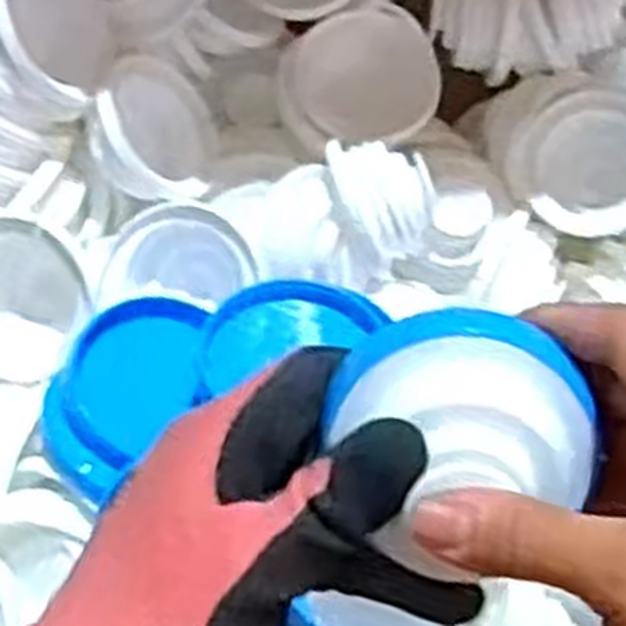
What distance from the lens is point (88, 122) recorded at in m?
0.55

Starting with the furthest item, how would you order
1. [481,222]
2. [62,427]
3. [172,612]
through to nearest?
[481,222] → [62,427] → [172,612]

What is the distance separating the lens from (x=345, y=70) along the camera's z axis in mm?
601

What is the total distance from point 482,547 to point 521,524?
0.039ft

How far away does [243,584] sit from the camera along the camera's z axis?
0.31 meters

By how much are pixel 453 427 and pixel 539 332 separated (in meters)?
0.04

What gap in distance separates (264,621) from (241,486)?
0.04 meters

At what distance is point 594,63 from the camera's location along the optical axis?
0.62 metres

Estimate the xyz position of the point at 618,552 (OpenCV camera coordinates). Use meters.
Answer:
(0.073, 0.057, 0.282)

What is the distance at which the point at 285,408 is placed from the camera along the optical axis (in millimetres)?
340

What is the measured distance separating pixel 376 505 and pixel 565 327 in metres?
0.07

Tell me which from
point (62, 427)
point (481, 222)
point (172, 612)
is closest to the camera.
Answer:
point (172, 612)

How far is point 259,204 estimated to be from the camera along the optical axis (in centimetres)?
56.4

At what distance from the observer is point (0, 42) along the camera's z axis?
50.8cm

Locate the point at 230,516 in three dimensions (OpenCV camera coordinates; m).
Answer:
(-0.022, 0.055, 0.319)

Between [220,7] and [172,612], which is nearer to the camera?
[172,612]

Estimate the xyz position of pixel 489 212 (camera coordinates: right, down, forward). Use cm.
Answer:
(8.9, -5.1, 59.2)

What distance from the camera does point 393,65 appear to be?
24.40 inches

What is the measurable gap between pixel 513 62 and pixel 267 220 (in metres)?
0.16

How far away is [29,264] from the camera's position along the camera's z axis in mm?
528

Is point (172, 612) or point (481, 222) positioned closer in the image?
point (172, 612)
